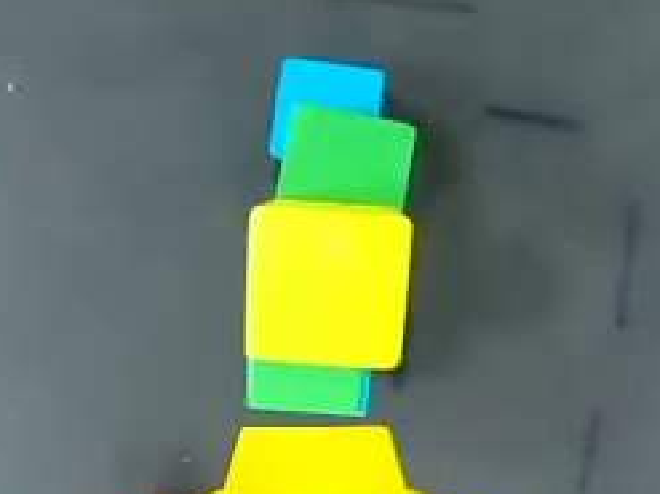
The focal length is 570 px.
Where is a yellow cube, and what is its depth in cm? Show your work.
Location: (327, 265)
Endpoints: (320, 365), (333, 203)
Size in pixels = √((333 − 320)² + (365 − 203)²) = 163 px
True size ≈ 3.1 cm
Depth = focal length × true size ÷ size in pixels = 570 × 3.1 ÷ 163 = 10.8 cm
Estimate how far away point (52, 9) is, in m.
0.18
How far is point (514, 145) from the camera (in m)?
0.18
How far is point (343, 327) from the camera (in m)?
0.11
